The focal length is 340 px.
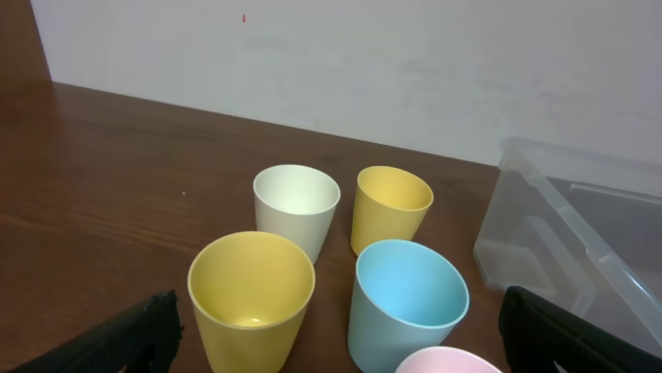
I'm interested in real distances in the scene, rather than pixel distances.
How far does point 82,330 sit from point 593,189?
19.39 inches

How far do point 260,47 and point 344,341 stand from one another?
0.452 metres

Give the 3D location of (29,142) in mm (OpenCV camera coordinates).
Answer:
(-393, -58, 430)

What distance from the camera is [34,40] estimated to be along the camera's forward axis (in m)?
0.556

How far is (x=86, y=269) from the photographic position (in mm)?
286

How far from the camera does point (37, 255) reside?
29.0 cm

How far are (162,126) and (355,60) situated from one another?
0.321 metres

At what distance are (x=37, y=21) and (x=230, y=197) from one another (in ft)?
1.580

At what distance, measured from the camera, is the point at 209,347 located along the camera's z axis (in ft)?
0.668

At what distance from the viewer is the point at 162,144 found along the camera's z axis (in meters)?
0.482

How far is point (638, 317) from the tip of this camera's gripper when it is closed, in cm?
16.2

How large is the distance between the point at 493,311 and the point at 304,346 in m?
0.213

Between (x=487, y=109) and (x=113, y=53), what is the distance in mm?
633

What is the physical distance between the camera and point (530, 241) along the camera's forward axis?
10.58 inches

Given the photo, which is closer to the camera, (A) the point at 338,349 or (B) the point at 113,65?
(A) the point at 338,349

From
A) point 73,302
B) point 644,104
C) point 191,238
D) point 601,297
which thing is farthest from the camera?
point 644,104

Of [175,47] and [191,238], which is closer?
[191,238]

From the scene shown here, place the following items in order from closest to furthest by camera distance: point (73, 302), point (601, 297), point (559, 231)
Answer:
1. point (601, 297)
2. point (559, 231)
3. point (73, 302)

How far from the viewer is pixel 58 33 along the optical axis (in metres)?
0.555

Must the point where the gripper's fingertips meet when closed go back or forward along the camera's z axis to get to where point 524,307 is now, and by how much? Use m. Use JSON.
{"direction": "back", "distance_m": 0.021}

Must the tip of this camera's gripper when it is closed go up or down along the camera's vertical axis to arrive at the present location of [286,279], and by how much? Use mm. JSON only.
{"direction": "down", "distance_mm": 33}

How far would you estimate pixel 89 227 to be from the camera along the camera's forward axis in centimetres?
32.7

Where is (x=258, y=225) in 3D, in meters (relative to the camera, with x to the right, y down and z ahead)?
(-0.067, 0.034, 0.299)

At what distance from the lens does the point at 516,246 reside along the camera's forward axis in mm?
289

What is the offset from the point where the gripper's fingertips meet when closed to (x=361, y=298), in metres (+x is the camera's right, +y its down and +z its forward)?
(0.020, 0.040, 0.127)

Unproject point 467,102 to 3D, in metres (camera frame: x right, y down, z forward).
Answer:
(0.217, -0.138, 0.542)

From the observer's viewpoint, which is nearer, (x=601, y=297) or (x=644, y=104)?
(x=601, y=297)
